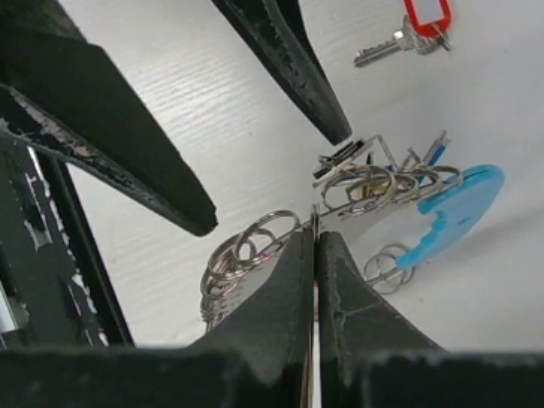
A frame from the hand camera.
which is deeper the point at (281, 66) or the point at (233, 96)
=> the point at (233, 96)
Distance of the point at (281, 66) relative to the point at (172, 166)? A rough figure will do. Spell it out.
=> thirty-seven millimetres
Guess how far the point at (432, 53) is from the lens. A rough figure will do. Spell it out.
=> three hundred seven millimetres
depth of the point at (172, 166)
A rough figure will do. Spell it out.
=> one hundred thirty-nine millimetres
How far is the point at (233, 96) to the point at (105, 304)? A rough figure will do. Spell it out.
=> one hundred thirty-nine millimetres
